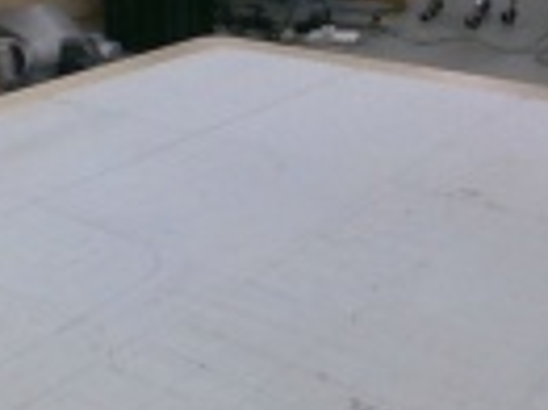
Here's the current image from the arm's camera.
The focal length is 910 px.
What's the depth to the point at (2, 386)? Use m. 0.293 meters.
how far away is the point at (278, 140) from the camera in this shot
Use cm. It's 53.3 centimeters away.
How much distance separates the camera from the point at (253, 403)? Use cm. 29.1 centimeters or so.
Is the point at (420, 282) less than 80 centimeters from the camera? Yes
